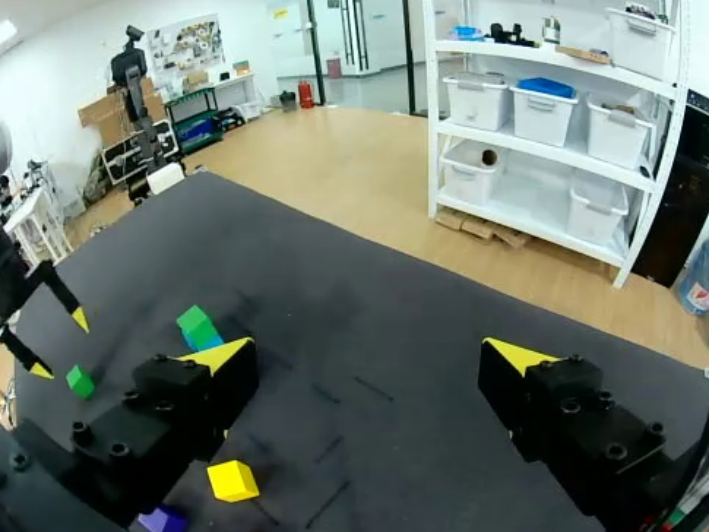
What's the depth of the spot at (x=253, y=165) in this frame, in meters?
The spot at (x=253, y=165) sits about 2.552 m away.
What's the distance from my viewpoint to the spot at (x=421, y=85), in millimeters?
I'd say 2839 mm.
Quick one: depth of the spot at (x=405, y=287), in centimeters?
Maybe 37.6 cm.
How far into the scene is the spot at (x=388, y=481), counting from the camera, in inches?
Its depth is about 8.4 in.
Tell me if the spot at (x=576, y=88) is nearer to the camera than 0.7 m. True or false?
False.
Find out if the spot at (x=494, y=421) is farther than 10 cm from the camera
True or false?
True.
